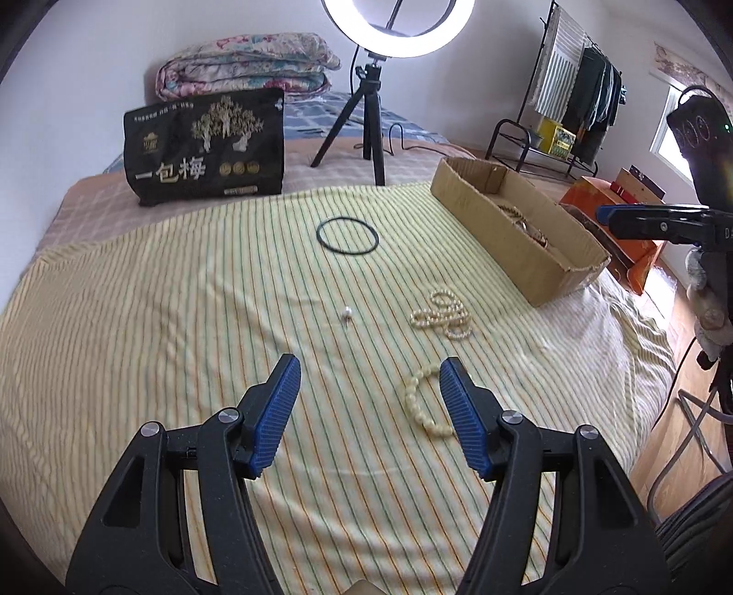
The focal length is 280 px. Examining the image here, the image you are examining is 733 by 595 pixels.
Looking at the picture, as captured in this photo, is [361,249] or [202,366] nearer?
[202,366]

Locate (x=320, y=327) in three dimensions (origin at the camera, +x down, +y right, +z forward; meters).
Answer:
(0.031, -0.037, 0.219)

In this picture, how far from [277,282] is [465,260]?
20.6cm

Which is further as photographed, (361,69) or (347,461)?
(361,69)

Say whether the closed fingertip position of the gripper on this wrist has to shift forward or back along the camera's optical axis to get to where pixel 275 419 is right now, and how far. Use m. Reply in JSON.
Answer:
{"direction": "back", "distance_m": 0.049}

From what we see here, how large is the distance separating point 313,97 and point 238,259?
107.1cm

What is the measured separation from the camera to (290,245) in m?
0.283

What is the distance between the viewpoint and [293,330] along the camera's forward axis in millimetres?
213

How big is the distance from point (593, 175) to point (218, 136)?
332.1 centimetres

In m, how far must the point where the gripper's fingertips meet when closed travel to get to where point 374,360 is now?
0.079

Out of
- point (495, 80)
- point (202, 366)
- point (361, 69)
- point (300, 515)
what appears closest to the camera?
point (300, 515)

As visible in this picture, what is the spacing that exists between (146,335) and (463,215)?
1.270 ft

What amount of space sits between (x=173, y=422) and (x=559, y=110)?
8.468 feet

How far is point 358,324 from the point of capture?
22.7 centimetres

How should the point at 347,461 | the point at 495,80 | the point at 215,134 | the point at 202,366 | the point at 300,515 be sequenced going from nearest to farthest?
the point at 300,515, the point at 347,461, the point at 202,366, the point at 215,134, the point at 495,80

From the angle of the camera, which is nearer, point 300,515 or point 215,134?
point 300,515

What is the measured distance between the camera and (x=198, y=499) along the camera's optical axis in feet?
0.366

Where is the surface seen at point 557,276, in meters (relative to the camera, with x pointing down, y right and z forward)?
(-0.012, 0.193, 0.241)

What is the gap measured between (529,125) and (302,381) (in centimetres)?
242.2

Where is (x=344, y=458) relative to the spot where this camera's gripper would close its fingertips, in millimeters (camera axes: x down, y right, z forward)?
(72, -14, 23)

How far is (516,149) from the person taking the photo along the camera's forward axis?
78.49 inches

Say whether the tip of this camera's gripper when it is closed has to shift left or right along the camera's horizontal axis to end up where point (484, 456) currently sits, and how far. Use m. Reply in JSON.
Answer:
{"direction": "right", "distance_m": 0.033}

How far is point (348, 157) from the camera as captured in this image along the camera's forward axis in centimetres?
49.6

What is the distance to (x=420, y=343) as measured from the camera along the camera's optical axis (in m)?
0.225

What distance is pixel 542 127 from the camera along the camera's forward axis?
1652 mm

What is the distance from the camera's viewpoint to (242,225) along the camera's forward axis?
11.48 inches

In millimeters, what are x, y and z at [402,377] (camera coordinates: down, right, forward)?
(66, 26, 201)
